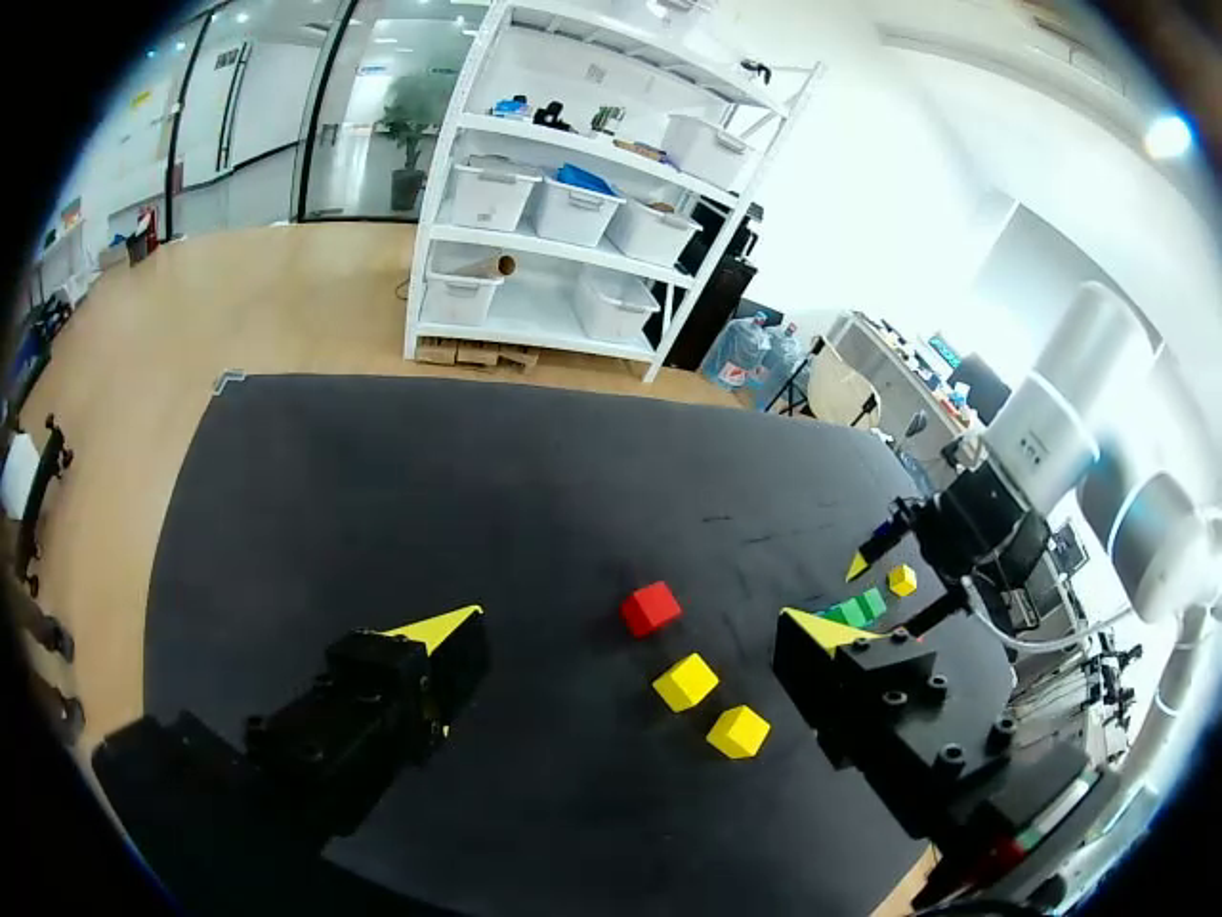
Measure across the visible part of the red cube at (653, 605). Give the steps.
True size ≈ 4.0 cm
Endpoints: (626, 622), (672, 594)
Size in pixels = sqrt((672 - 626)^2 + (622 - 594)^2) = 54 px
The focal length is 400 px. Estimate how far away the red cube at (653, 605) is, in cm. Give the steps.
Depth = focal length * true size / size in pixels = 400 * 4.0 / 54 = 29.6 cm
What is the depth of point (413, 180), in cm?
199.6
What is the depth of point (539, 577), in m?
0.291
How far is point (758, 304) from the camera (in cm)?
229.1
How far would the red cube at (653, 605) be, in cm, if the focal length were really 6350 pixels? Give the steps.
Depth = focal length * true size / size in pixels = 6350 * 4.0 / 54 = 470.4 cm
